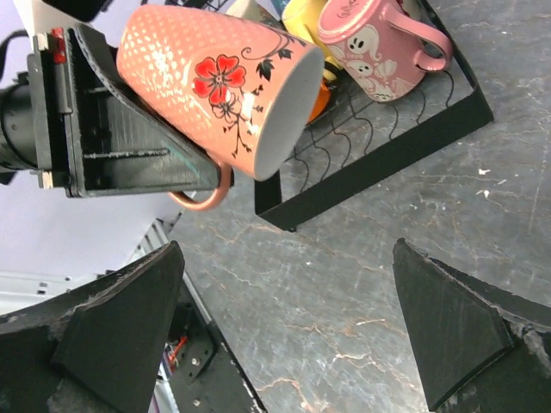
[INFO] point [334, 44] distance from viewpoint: 397 millimetres.
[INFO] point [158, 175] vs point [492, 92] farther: Point [492, 92].
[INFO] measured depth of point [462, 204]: 365 millimetres.
